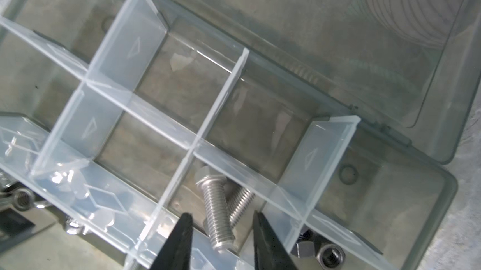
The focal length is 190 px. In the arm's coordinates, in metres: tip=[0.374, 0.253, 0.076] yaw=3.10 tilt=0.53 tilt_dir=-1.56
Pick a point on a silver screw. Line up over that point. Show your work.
Silver screw: pixel (214, 203)
Going straight down, the gripper lands at: (218, 204)
Gap right in the picture: about -0.002 m
Gap up in the picture: about 0.000 m
Picture right, in the arm's axes = (cos(yaw), sin(yaw)) = (cos(3.10), sin(3.10)) = (-0.999, 0.042)
Picture up, in the arm's axes = (-sin(yaw), cos(yaw)) = (-0.042, -0.999)
Move = gap right * picture right + gap up * picture up = -0.002 * (-0.999, 0.042) + 0.000 * (-0.042, -0.999) = (0.002, 0.000) m
Goal = tip + move = (0.374, 0.253) + (0.002, 0.000) = (0.376, 0.253) m
Distance to move = sqrt(0.002^2 + 0.000^2) = 0.002 m
Lined up before moving (within 0.02 m)? 0.002 < 0.02, so yes
